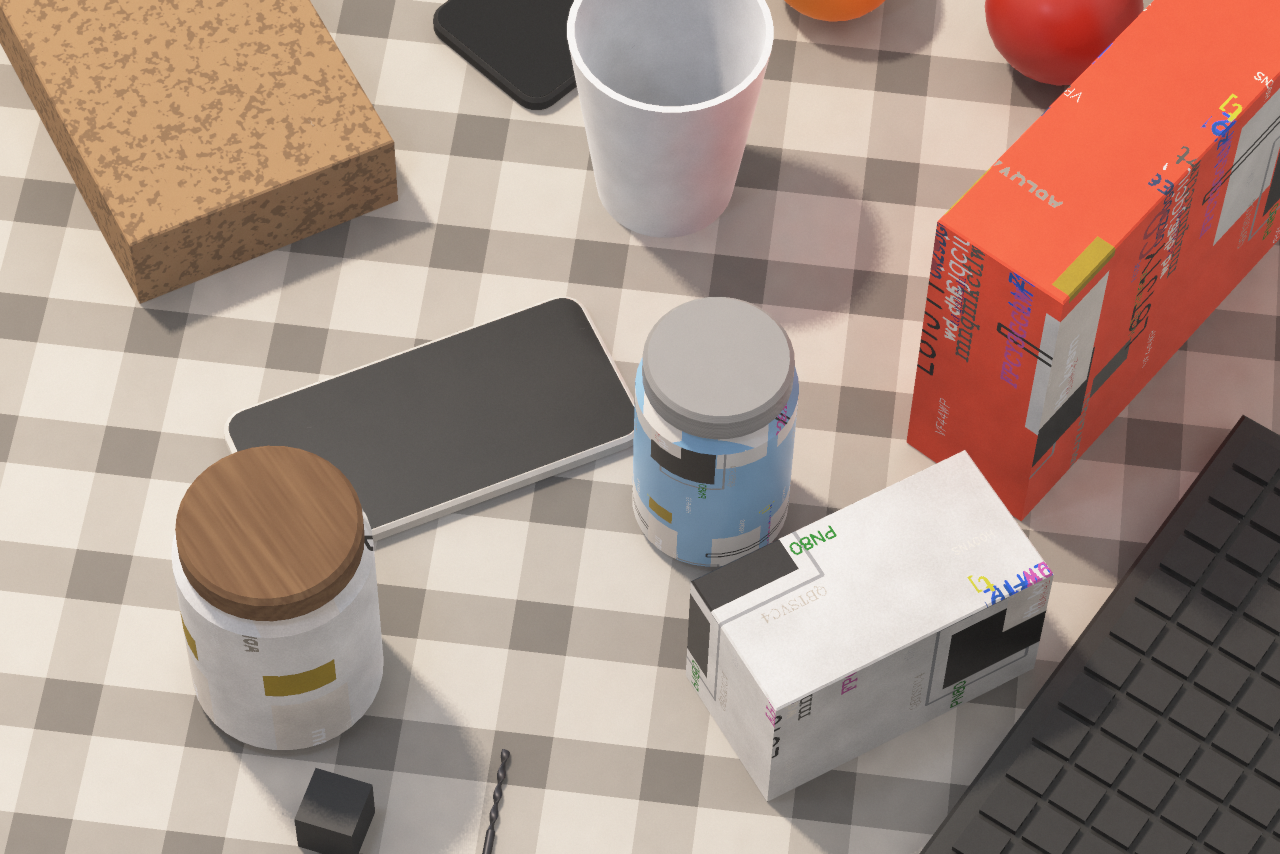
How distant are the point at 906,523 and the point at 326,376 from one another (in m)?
0.27

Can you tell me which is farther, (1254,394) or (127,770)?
(1254,394)

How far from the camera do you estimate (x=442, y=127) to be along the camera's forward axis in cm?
161.0

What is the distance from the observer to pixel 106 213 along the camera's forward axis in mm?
1545

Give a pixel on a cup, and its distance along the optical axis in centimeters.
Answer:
(668, 65), 157.9 centimeters

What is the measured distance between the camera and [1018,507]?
150.1 centimetres

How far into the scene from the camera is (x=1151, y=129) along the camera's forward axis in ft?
4.66

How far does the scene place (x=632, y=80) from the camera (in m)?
1.58

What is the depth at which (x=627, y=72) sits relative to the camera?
62.01 inches

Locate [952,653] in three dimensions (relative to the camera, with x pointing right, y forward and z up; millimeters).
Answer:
(118, 1418, -85)

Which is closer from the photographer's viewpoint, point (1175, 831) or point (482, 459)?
point (1175, 831)

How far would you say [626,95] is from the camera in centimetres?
158.5

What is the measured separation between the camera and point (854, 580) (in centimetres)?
140.6

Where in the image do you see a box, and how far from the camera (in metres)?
(866,624), 1.396 metres

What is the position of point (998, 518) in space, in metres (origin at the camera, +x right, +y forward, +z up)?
(0.135, 1.422, -0.035)

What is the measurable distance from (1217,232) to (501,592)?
12.54 inches

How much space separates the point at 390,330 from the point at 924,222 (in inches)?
9.07

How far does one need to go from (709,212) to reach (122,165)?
244mm
